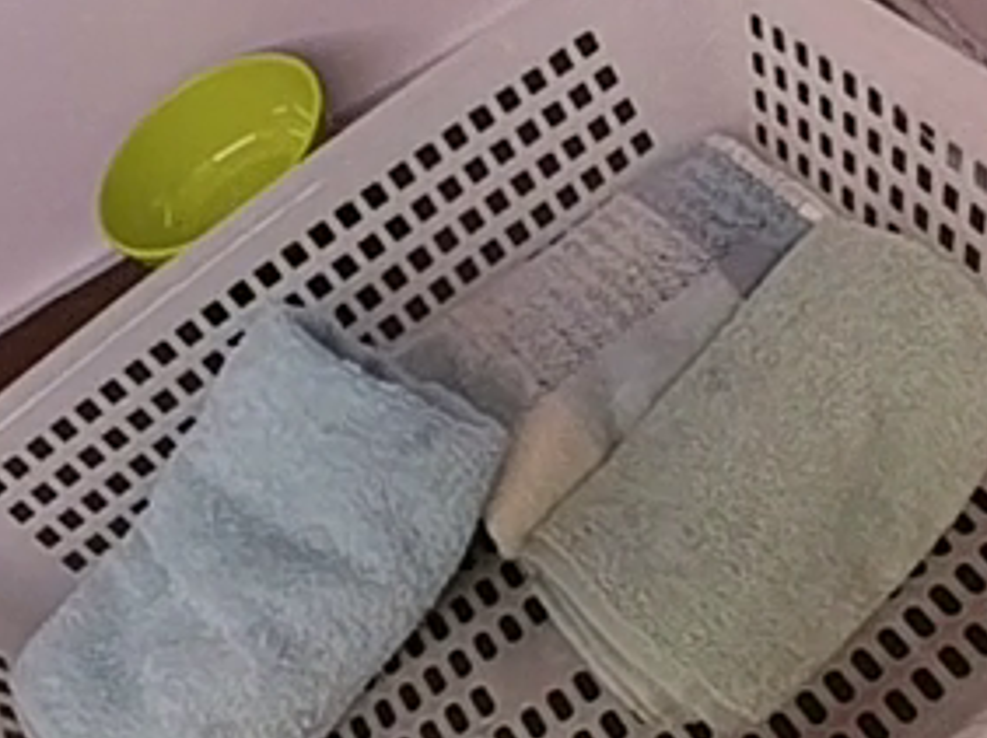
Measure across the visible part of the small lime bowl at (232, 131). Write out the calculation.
Physical size ~ 11.4 cm
Edges: (103, 229), (312, 70)
Apparent size = sqrt((312 - 103)**2 + (229 - 70)**2) = 263 px
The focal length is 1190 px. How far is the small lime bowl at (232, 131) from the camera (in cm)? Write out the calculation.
Distance = focal length * physical size / apparent size = 1190 * 11.4 / 263 = 51.6 cm
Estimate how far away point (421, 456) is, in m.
0.303
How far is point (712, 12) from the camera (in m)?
0.362
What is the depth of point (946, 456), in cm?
27.2
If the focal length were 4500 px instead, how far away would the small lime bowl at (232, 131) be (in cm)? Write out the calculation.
Distance = focal length * physical size / apparent size = 4500 * 11.4 / 263 = 195.1 cm
